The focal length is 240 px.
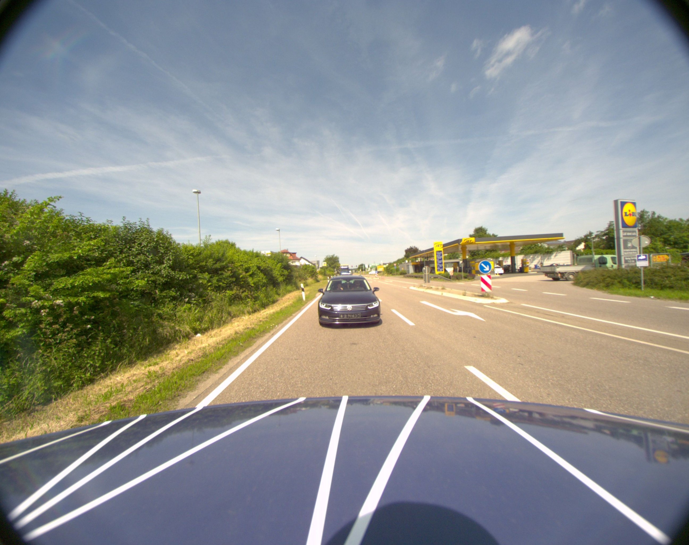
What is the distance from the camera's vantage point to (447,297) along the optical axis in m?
13.7

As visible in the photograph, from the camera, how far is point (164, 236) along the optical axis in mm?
8525

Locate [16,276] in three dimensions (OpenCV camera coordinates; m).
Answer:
(-6.58, 0.03, 4.83)

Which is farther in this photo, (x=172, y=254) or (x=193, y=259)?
(x=193, y=259)

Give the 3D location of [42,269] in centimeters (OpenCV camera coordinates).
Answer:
(-587, -12, 468)

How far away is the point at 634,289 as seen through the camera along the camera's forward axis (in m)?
13.0

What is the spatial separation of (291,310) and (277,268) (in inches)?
489

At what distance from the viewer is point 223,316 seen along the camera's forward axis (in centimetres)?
960

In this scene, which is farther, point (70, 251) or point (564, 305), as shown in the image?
point (564, 305)

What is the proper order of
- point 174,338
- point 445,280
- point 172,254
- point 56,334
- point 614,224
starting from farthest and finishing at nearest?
point 445,280
point 614,224
point 172,254
point 174,338
point 56,334

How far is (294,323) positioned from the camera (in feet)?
27.3

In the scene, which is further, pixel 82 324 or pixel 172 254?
pixel 172 254

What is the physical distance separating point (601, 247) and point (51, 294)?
78.4 m

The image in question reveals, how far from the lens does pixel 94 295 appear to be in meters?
5.61

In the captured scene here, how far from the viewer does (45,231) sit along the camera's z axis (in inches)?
235

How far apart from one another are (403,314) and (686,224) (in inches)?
3804

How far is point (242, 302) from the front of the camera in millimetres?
13134

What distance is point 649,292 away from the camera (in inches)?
481

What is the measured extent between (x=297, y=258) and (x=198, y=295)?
70.6 metres

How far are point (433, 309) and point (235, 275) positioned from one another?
1009 cm

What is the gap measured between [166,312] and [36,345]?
3251 millimetres

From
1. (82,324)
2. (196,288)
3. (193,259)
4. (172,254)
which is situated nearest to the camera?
(82,324)

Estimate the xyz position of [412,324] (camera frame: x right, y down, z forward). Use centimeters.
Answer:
(211, 156, 767)
